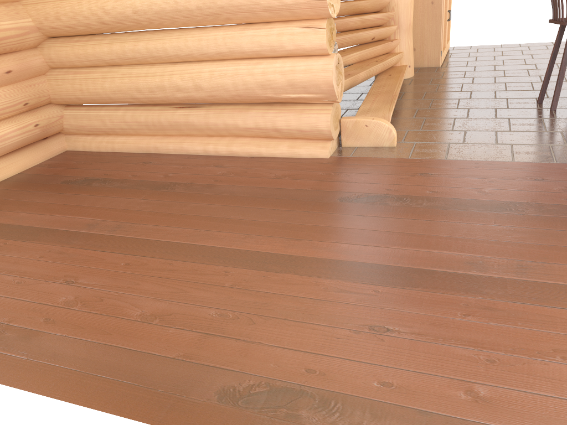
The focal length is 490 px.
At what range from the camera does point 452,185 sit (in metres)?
3.64

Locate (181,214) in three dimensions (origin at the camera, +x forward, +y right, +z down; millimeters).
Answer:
(3650, -755, 19)

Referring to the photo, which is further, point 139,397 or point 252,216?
point 252,216

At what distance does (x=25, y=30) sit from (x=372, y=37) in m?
4.23

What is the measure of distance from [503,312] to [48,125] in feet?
15.8

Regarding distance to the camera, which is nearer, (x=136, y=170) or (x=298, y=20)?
(x=298, y=20)

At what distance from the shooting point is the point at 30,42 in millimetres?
4955

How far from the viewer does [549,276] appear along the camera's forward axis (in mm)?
2522

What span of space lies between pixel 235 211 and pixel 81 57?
104 inches

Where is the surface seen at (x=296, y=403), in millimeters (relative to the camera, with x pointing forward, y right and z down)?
(1939, 51, 756)

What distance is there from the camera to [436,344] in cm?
216

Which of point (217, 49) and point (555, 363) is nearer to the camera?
point (555, 363)

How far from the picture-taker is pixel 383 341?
2213 millimetres

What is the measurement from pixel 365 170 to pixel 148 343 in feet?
7.83

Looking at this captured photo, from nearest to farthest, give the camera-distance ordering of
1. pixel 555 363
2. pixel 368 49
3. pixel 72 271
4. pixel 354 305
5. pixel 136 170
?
pixel 555 363, pixel 354 305, pixel 72 271, pixel 136 170, pixel 368 49

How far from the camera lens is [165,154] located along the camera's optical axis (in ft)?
16.5

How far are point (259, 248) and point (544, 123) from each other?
3.30 m

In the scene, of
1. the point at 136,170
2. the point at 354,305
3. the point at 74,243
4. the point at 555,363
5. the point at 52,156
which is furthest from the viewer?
the point at 52,156

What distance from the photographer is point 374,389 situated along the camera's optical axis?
6.45 feet

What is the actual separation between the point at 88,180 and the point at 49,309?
6.81 ft

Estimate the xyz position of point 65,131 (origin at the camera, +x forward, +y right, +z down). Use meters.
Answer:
(5.50, -2.44, -0.91)

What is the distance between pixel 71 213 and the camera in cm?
387

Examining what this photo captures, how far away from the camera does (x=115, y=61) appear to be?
4.86 metres
